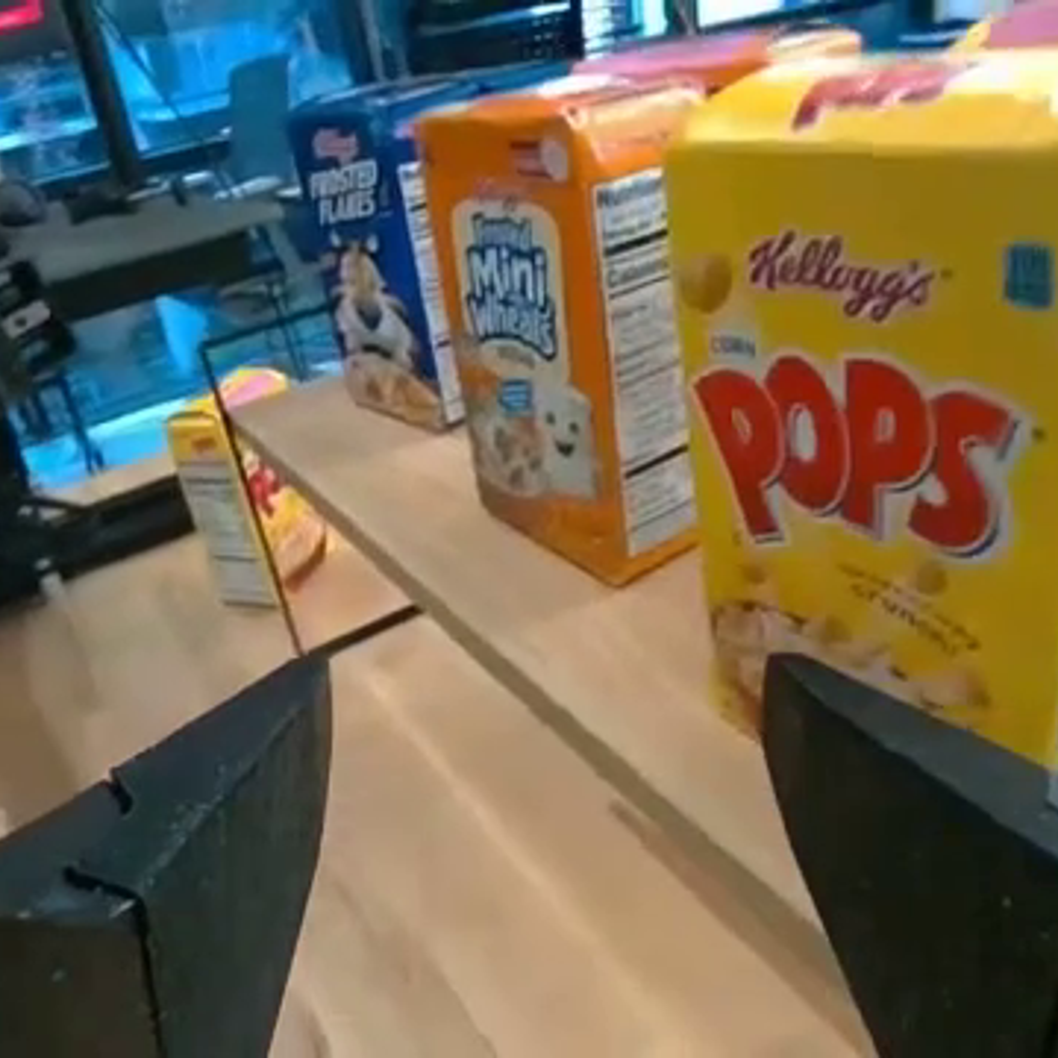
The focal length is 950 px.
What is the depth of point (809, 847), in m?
0.09
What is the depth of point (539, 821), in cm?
39.1
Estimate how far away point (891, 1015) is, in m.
0.08
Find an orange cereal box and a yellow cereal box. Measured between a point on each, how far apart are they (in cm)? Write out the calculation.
Orange cereal box: at (545, 186), depth ≈ 21.9 cm
Yellow cereal box: at (974, 307), depth ≈ 12.1 cm
Offset across the image ≈ 6.9 cm
Depth offset = 21.9 - 12.1 = 9.8 cm
Distance = sqrt(offset across the image^2 + depth offset^2) = sqrt(6.9^2 + 9.8^2) = 12.0 cm
